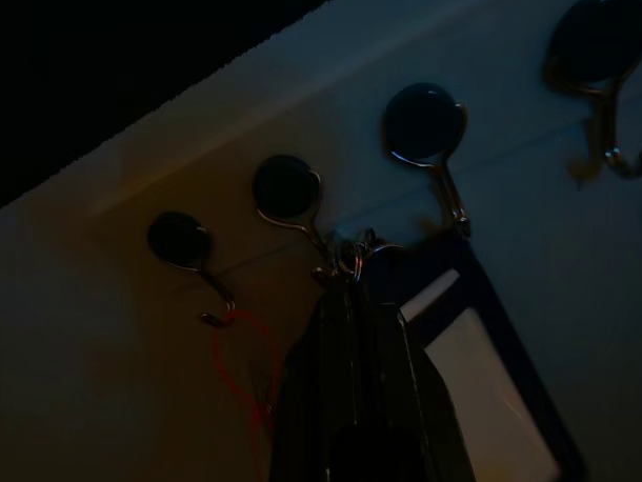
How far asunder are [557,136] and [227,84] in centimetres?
8.6

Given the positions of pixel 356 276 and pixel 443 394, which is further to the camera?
pixel 356 276

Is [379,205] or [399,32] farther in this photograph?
[379,205]

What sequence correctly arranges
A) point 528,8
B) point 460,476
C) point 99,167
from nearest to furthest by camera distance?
point 460,476
point 528,8
point 99,167

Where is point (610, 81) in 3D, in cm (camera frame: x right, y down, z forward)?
(6.9, -3.8, 10.1)

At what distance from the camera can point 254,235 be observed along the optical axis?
0.417 ft

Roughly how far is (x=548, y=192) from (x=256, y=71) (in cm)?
8.6

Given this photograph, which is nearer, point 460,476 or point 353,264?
point 460,476

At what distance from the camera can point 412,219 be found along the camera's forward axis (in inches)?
4.81

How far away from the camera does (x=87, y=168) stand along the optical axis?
0.12 meters

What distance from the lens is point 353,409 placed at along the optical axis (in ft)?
0.22

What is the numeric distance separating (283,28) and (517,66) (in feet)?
0.19

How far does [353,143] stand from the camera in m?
0.11

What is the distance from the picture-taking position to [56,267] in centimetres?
13.4

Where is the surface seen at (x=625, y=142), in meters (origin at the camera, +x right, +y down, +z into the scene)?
(0.079, -0.026, 0.110)

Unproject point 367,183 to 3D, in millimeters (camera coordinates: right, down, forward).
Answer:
(13, -16, 119)

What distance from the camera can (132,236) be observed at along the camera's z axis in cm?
12.8

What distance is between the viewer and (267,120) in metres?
0.11

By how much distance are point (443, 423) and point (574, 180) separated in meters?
0.08

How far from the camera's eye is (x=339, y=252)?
12.4 cm

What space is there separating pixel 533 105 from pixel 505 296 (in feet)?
0.19

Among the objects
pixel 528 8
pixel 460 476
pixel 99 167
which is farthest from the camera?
pixel 99 167

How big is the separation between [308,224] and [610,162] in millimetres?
83
